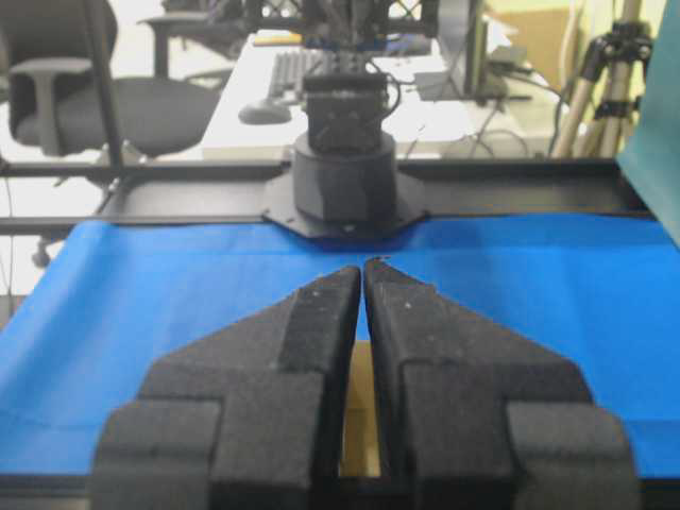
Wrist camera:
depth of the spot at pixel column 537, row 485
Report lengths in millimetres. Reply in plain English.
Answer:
Along the camera's viewing axis, the spot at pixel column 537, row 485 is 78 millimetres out.
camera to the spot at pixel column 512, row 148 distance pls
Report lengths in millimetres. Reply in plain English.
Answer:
Along the camera's viewing axis, the spot at pixel column 512, row 148 is 1105 millimetres out.
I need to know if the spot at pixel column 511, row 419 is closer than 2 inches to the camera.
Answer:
no
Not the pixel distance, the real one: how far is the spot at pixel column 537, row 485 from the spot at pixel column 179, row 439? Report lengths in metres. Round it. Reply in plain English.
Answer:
The actual distance between the spot at pixel column 537, row 485 and the spot at pixel column 179, row 439 is close to 0.04 metres.
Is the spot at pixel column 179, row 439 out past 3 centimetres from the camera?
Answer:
yes
